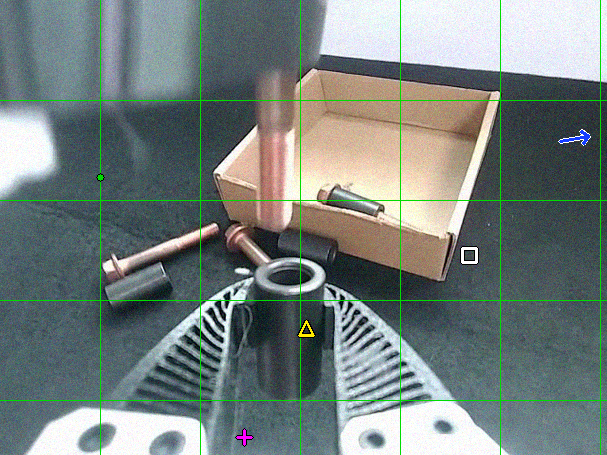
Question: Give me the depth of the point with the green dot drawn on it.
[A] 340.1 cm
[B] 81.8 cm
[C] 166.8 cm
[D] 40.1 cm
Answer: [D]

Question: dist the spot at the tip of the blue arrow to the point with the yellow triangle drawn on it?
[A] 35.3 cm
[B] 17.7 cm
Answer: [A]

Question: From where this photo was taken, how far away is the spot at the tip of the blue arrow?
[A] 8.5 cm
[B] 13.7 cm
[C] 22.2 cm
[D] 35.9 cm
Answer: [D]

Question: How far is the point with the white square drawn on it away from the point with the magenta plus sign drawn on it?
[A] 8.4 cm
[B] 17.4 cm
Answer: [B]

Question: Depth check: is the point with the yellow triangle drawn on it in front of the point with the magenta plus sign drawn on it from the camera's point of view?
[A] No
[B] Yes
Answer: [B]

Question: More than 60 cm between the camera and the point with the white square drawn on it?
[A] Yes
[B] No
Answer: [B]

